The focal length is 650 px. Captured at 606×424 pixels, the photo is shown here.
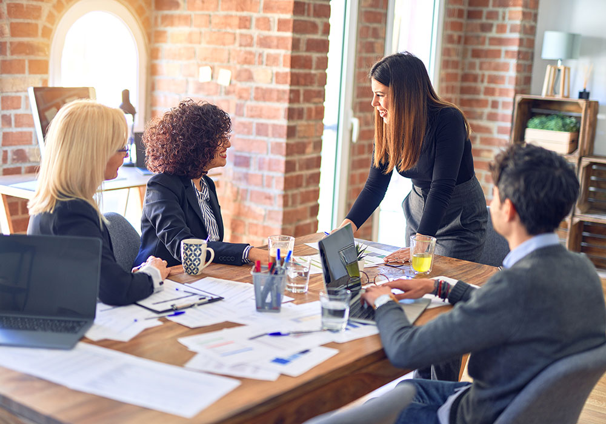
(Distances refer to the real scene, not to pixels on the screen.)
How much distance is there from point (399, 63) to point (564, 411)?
1.43 metres

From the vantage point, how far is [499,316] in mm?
1314

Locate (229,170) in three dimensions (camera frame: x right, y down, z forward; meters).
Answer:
(-0.41, -0.23, 3.69)

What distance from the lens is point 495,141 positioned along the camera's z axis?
5051 millimetres

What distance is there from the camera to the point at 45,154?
169 cm

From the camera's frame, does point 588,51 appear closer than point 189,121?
No

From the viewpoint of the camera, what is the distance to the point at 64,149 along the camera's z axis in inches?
65.1

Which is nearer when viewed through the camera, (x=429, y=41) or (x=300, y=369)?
(x=300, y=369)

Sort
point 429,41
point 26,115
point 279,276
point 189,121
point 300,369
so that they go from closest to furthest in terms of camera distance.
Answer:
point 300,369 < point 279,276 < point 189,121 < point 26,115 < point 429,41

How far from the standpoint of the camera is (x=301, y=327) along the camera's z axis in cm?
158

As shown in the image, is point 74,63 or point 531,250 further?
point 74,63

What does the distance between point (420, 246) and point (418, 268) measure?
0.24 feet

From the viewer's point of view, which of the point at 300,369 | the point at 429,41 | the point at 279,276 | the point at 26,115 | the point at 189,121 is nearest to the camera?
the point at 300,369

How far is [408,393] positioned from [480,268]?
4.02ft

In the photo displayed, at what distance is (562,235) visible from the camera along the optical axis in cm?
491

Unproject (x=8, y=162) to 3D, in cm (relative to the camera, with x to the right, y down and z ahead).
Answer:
(-142, -24, 315)

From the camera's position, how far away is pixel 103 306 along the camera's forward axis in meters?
1.63

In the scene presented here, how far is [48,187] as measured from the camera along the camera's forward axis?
1.64 metres

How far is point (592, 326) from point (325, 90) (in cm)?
252

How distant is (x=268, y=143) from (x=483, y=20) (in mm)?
2412

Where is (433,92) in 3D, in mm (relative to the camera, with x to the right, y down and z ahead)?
(500, -459, 2510)

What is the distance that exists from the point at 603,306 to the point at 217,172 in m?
2.49

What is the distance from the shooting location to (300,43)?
340cm
